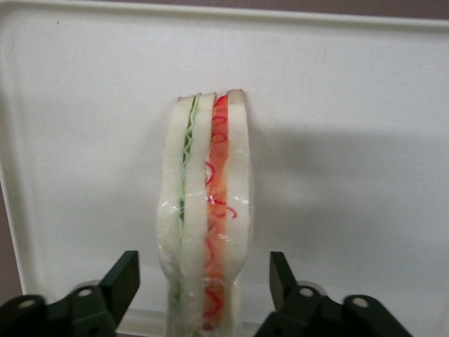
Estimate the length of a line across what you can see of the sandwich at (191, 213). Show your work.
Physical span ≈ 4.4 cm
Endpoints: (157, 213), (250, 213)
Span in the image = 250 - 157 = 93 px
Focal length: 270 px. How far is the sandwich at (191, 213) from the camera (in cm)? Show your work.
Distance = focal length * physical span / span in the image = 270 * 4.4 / 93 = 12.8 cm
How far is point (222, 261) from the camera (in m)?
0.125
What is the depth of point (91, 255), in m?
0.238
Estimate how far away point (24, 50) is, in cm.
19.0
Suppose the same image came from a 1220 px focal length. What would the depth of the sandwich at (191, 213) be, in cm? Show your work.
Distance = focal length * physical span / span in the image = 1220 * 4.4 / 93 = 57.7 cm
